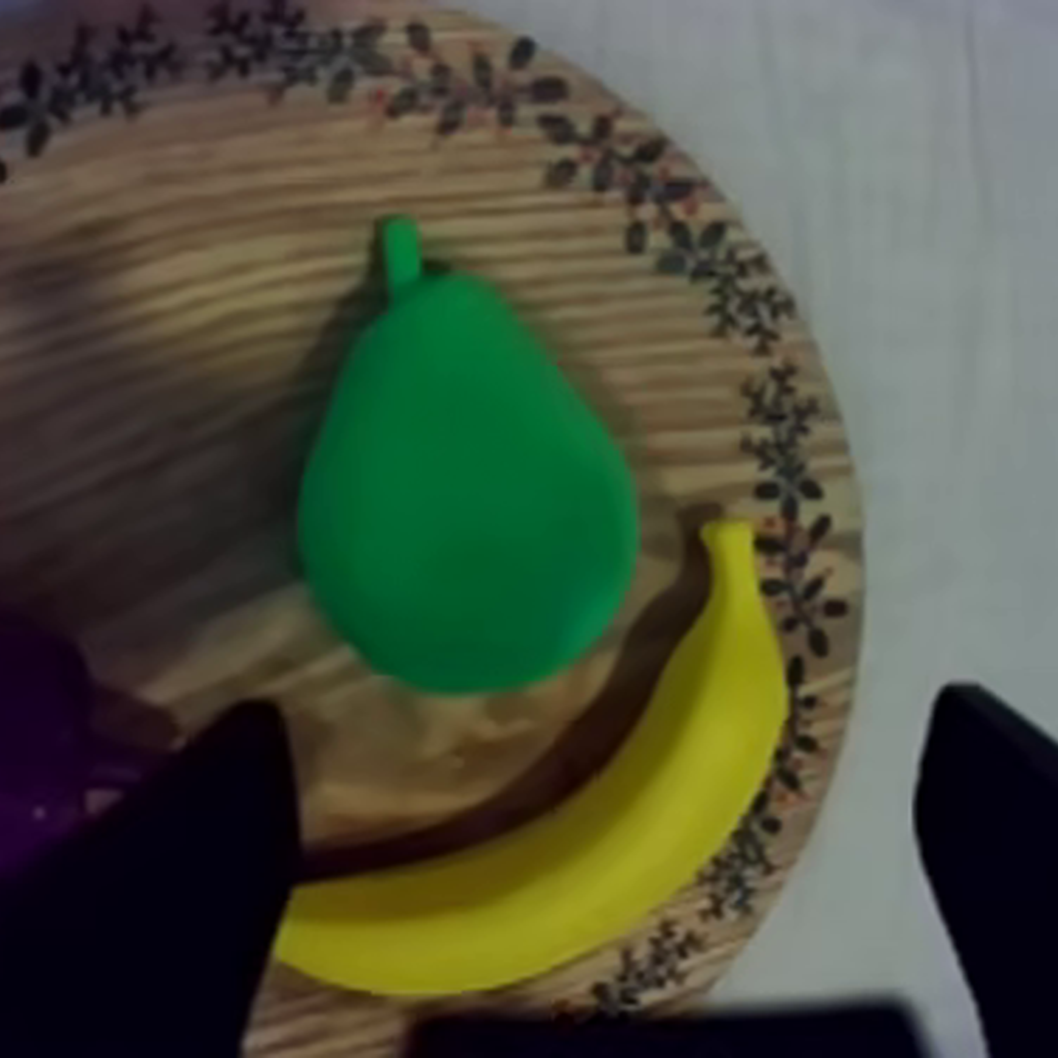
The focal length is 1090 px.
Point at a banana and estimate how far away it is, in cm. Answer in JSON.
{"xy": [581, 848], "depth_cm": 25.9}
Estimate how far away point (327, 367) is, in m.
0.242
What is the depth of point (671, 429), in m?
0.273
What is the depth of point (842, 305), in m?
0.298
